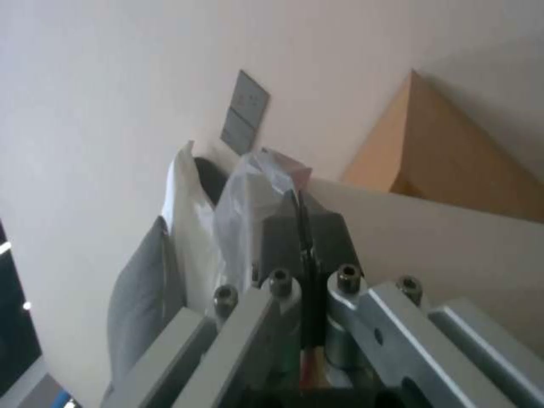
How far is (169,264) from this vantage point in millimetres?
546

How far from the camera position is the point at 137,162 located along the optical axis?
3.171ft

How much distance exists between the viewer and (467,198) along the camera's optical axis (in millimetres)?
339

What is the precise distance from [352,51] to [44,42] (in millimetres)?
1038

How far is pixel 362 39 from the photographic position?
0.549 m

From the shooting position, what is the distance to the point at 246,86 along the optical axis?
0.690 m

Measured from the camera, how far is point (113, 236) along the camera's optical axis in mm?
1234

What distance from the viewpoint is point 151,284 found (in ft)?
1.723

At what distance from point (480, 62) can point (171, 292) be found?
652 millimetres

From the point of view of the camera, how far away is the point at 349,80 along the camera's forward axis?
1.935 ft

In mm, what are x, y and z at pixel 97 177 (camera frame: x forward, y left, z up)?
(1108, 713, 78)

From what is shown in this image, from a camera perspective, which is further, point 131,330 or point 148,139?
point 148,139

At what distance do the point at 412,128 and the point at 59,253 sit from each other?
1.888 m

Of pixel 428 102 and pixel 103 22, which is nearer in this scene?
pixel 428 102

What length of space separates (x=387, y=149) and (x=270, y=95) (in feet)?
1.178

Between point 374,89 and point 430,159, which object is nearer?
point 430,159

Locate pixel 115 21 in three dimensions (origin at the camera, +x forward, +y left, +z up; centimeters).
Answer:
(78.3, 45.2, 38.9)
